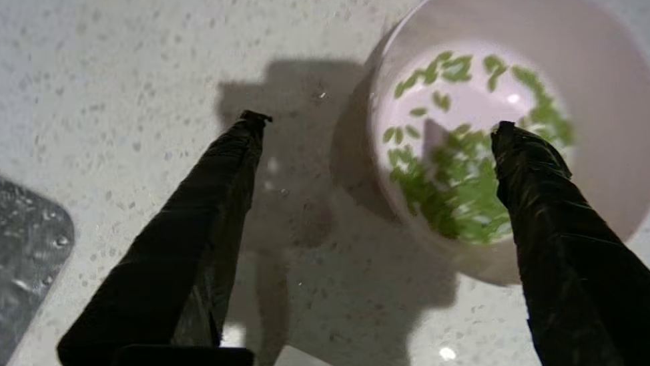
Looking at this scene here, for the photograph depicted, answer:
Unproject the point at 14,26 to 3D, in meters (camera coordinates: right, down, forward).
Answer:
(-0.123, -0.062, 0.172)

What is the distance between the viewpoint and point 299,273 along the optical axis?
0.591 ft

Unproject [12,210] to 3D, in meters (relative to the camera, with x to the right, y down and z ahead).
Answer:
(-0.119, 0.010, 0.167)

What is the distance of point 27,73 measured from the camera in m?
0.171

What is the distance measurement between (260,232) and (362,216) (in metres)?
0.043

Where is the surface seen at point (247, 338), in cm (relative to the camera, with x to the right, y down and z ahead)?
(-3.0, 6.2, 17.5)

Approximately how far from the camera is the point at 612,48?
15.8cm

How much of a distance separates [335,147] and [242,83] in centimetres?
4.8

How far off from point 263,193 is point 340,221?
0.034 metres

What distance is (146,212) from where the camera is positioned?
173 mm

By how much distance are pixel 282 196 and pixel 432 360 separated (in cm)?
9.4

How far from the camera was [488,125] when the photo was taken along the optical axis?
191 mm

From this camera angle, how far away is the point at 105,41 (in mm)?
176

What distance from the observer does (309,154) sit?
0.607ft

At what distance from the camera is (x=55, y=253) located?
0.552ft

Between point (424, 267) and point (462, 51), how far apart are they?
0.312 feet

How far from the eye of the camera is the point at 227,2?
0.608 ft

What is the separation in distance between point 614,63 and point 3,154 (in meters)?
0.235
